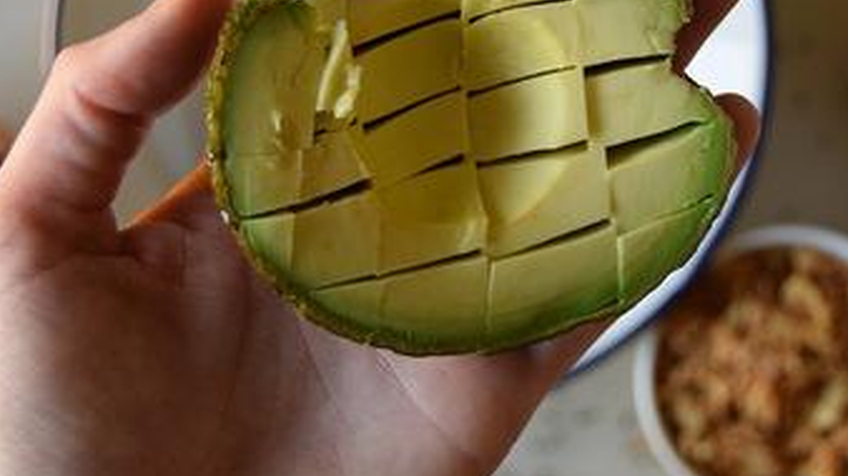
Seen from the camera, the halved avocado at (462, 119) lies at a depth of 476mm.
